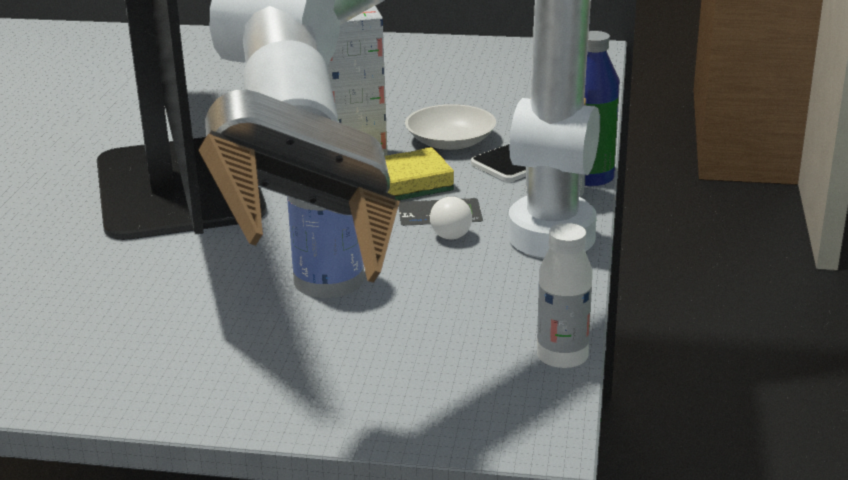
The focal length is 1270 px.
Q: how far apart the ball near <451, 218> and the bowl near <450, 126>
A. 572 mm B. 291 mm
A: B
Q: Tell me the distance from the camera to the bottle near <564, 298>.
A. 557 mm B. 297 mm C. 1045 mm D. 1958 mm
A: C
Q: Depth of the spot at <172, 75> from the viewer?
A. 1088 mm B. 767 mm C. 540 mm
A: A
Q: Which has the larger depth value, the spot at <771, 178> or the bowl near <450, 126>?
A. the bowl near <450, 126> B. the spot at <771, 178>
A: B
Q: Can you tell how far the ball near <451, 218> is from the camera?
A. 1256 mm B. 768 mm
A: A
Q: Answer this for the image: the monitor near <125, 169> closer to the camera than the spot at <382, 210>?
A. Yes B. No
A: B
